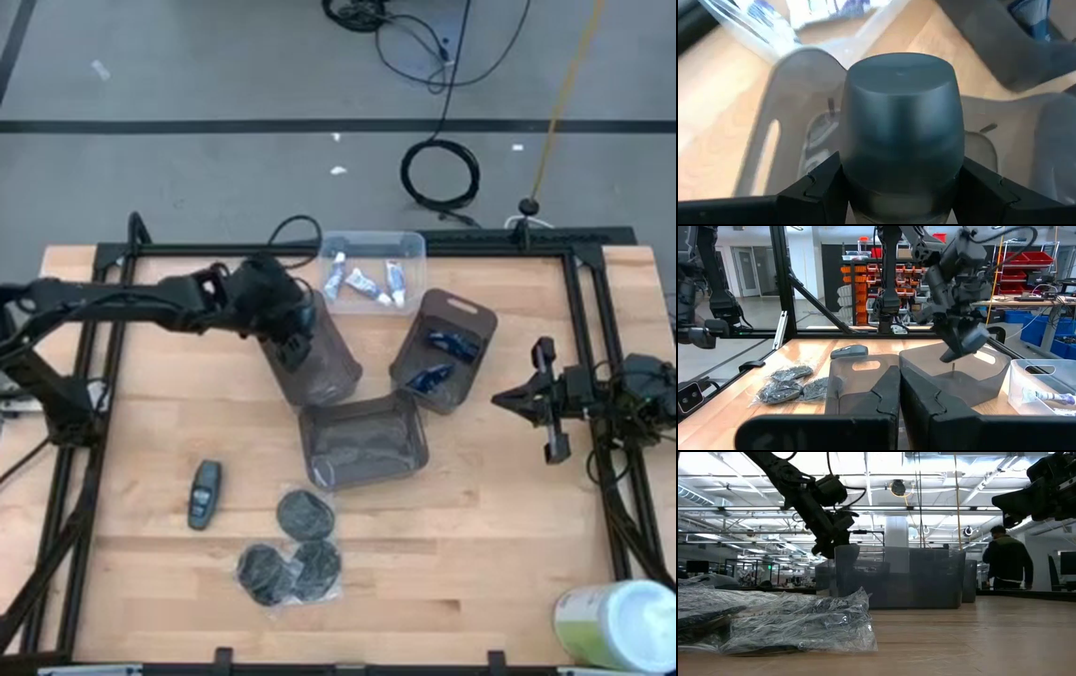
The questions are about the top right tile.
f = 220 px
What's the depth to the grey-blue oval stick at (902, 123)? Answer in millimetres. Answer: 67 millimetres
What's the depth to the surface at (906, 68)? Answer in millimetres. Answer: 80 millimetres
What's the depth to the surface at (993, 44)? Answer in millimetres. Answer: 222 millimetres
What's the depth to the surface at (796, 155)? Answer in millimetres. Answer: 161 millimetres
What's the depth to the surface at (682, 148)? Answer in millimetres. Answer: 176 millimetres
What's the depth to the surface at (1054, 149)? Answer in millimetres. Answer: 156 millimetres
